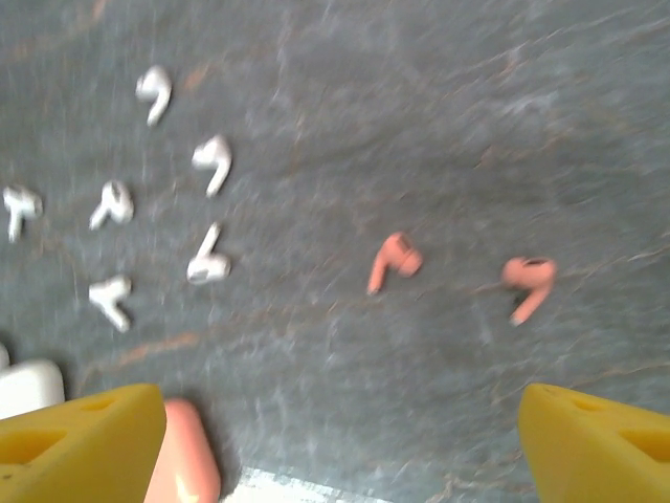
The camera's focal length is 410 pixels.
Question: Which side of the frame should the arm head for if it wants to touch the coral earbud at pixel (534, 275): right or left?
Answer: right

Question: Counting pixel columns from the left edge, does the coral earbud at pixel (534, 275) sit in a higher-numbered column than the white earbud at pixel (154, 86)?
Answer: yes

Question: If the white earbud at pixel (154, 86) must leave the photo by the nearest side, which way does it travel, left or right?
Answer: left

